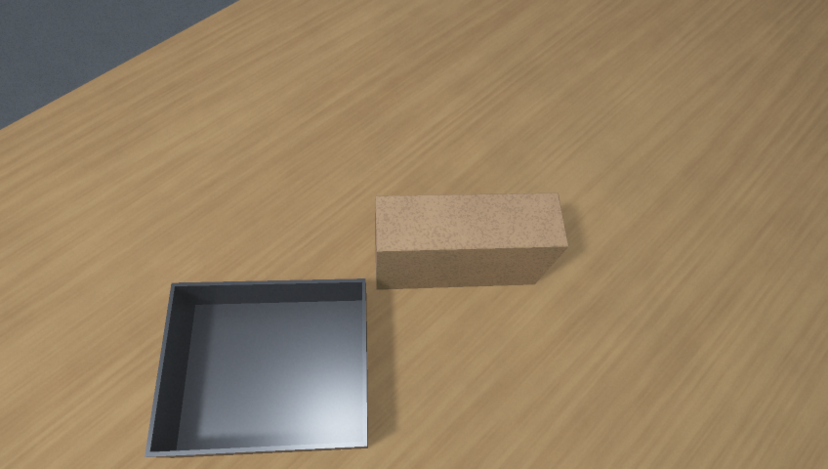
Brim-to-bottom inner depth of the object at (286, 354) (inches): 1.8in
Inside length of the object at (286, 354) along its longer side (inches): 5.2in
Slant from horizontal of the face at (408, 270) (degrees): 90°
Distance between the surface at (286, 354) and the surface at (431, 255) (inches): 5.4in
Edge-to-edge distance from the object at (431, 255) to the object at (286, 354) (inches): 0.4in
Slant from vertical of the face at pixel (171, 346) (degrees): 0°
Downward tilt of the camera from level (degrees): 65°
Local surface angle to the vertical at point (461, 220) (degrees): 90°
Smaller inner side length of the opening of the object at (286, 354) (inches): 4.2in
